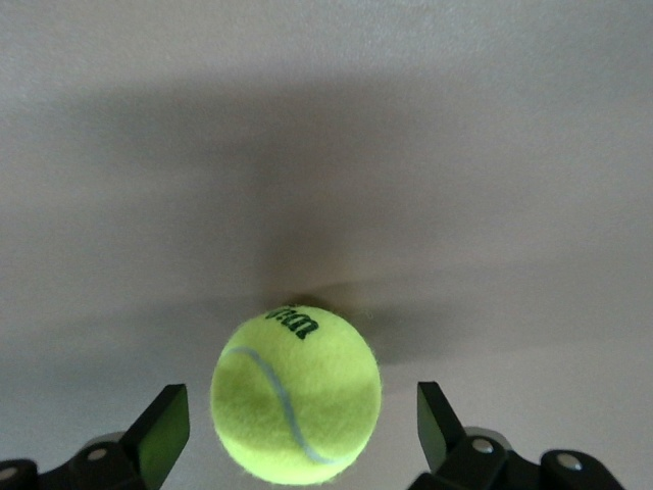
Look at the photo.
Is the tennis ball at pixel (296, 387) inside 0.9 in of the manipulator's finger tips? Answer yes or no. No
